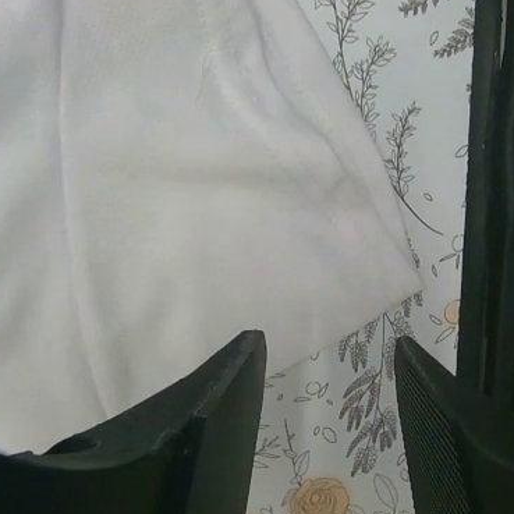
On which side, left or right, of the fingers is the white cloth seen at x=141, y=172? Answer: left
Robot self-check: advance 40 millimeters in gripper direction; still short of the white cloth? (Y/N) Answer: Y.
